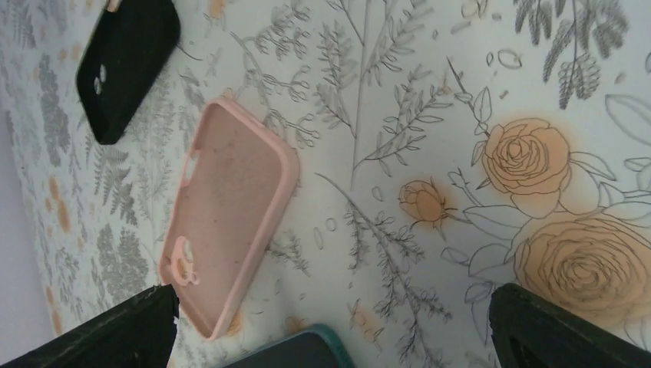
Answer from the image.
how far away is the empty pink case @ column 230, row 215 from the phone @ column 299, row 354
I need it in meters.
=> approx. 0.088 meters
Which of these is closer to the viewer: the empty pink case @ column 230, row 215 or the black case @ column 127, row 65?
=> the empty pink case
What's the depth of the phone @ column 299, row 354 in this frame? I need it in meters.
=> approx. 0.175 meters
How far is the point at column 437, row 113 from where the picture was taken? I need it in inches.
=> approx. 5.0 inches
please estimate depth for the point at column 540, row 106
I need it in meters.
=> approx. 0.108 meters
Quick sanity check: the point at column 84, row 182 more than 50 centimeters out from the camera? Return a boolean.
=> false
